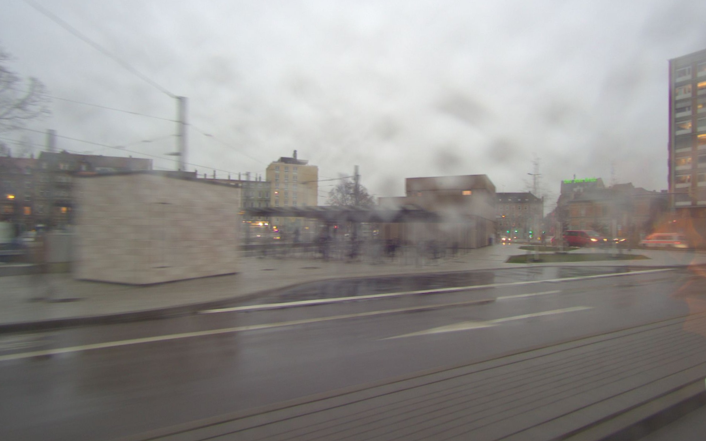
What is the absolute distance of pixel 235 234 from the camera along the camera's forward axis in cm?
1300

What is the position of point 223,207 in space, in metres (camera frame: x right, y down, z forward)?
(-4.17, -0.39, 12.43)

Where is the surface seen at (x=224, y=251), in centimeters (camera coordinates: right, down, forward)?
(-417, 97, 1254)

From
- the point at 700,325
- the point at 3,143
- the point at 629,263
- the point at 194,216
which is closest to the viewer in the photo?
the point at 700,325

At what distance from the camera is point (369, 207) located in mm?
17345

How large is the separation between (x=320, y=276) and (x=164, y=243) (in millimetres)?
4424

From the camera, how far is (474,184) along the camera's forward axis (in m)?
43.0

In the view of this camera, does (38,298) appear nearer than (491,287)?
Yes

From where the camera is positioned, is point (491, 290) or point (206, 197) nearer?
point (491, 290)

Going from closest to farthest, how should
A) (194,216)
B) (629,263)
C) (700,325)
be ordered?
1. (700,325)
2. (194,216)
3. (629,263)

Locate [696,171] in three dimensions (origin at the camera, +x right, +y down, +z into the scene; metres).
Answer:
(70.39, -9.59, 80.88)

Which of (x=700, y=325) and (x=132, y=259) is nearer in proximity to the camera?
(x=700, y=325)

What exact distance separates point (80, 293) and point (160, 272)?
1926 millimetres

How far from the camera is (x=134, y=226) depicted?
32.4 ft

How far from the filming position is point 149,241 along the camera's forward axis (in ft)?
32.8

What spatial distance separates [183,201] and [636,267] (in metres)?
17.0

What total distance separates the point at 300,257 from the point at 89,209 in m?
9.75

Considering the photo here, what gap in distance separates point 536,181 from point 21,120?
5025 cm

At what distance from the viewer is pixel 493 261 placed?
57.8 feet

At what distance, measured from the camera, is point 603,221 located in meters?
71.4

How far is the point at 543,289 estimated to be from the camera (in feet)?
32.0

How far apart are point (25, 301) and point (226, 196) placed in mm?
5991

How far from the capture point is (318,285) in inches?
488
